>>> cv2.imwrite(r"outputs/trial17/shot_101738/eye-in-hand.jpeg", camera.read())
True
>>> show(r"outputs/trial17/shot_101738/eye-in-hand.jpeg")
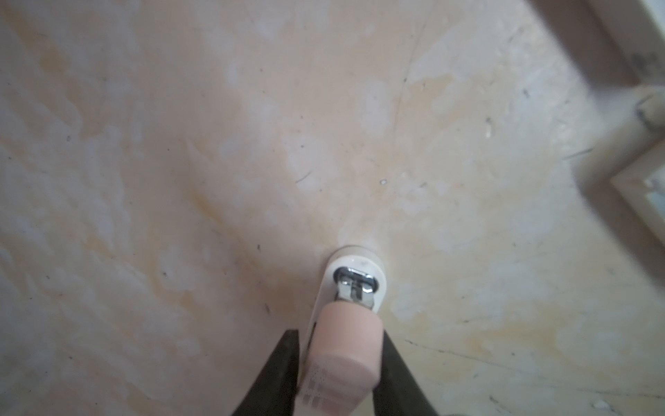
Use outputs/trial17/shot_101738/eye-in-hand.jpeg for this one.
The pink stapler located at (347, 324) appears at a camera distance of 2.8 in.
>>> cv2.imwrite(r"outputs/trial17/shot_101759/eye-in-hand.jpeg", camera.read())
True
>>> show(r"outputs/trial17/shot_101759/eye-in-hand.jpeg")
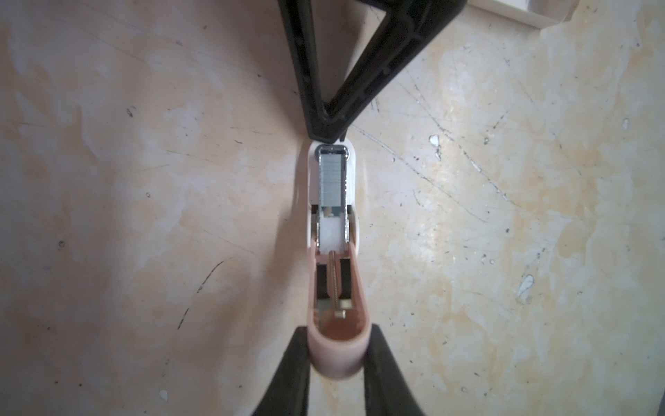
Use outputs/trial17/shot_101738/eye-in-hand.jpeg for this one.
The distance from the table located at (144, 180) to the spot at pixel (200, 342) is 3.7 in.
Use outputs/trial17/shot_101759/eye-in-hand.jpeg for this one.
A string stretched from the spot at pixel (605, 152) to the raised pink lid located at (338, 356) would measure 8.8 in.
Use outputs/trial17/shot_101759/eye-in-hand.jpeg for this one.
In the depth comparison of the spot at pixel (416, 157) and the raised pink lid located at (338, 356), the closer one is the raised pink lid located at (338, 356).
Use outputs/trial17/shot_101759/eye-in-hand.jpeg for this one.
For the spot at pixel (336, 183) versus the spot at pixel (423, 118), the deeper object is the spot at pixel (423, 118).
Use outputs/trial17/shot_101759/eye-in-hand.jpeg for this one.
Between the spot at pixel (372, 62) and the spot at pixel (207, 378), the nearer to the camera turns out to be the spot at pixel (372, 62).
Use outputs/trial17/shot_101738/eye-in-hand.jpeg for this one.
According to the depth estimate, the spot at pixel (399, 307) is 4.4 in from the camera.
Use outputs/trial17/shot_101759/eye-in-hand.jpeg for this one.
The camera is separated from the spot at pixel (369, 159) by 5.7 in.
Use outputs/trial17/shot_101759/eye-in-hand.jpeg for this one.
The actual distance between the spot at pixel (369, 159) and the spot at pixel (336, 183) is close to 1.3 in.
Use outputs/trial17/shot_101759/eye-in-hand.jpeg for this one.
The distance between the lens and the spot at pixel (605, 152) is 6.5 in.
